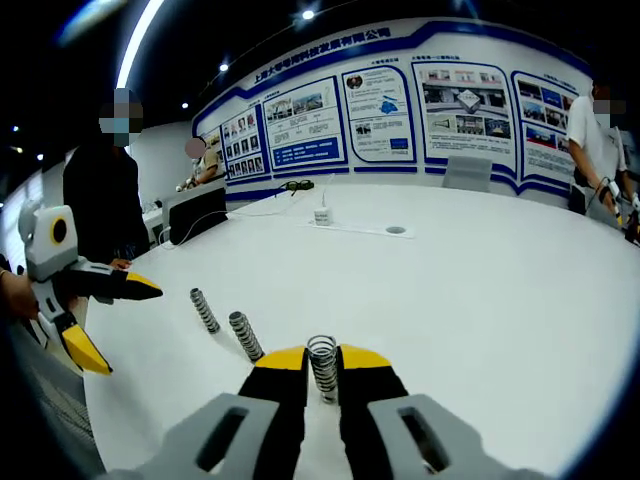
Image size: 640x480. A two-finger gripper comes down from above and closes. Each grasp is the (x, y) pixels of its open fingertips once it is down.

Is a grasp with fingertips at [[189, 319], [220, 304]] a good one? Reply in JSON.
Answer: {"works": true}

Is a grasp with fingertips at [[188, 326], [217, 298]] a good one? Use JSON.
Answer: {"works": true}

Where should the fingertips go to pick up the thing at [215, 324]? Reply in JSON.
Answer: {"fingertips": [[191, 319], [218, 305]]}

